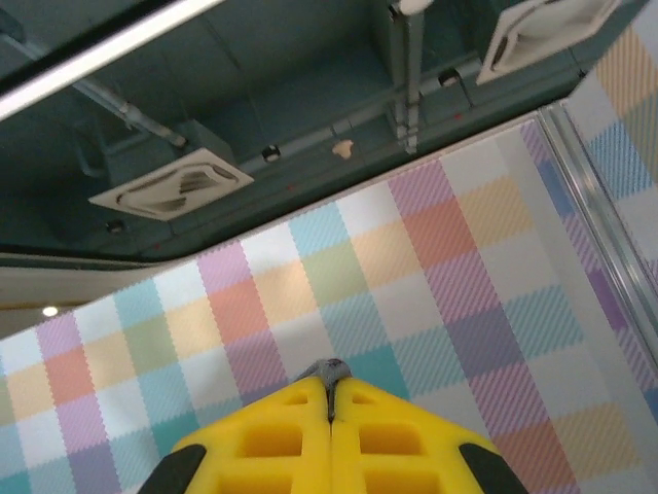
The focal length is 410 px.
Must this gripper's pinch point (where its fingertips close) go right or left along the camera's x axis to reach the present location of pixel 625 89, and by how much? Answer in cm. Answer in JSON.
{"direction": "right", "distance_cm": 32.8}

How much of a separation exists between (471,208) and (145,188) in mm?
2640

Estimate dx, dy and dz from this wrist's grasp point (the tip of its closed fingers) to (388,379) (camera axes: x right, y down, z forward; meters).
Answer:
(0.097, 0.166, 0.528)

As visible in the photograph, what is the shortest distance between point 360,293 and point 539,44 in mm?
3215

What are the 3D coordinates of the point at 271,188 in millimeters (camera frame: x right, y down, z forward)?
(-531, -605, 4114)

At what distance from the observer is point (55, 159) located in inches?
109.25

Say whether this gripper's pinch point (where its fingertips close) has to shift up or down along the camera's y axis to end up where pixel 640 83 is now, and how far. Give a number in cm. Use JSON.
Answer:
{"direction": "up", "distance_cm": 20.6}

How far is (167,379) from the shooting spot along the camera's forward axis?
69.1 cm

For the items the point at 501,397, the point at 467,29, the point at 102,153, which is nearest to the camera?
the point at 501,397

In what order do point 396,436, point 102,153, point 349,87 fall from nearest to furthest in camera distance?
point 396,436, point 102,153, point 349,87

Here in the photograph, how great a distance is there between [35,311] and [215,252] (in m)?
4.02

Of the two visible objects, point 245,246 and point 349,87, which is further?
point 349,87

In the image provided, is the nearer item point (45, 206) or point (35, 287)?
point (45, 206)

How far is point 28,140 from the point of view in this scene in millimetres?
2650

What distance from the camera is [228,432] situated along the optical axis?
0.07m

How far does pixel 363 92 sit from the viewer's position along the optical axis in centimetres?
379.6

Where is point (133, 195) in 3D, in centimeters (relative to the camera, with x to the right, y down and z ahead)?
(-133.0, -37.1, 279.8)

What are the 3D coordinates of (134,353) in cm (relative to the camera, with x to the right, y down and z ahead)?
(-33.4, 18.5, 70.7)

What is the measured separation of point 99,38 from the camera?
1406 mm

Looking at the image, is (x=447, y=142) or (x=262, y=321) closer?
(x=262, y=321)

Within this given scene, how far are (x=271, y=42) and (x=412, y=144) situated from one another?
1.88m

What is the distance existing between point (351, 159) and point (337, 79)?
2.571 ft

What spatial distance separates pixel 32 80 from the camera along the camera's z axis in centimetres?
143.6

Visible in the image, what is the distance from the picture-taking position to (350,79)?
3.82m

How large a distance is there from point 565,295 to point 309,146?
3.62m

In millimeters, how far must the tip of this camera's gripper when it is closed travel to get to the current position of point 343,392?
12

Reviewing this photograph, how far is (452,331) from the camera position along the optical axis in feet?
2.00
